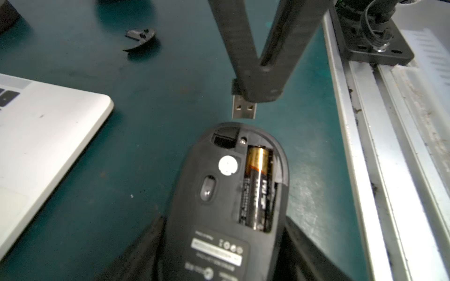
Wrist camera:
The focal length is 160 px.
offset to the black computer mouse at <226, 194>, gripper frame = 2 mm right; 33 mm up; 9 mm back
the loose black battery cover at <141, 38> target offset from fingertips = 106 mm left; 102 mm up; 175 mm forward
jaw alignment to the metal rail at <365, 145> = 117 mm right; 24 mm up
distance camera to the metal rail at <365, 145> = 129 mm
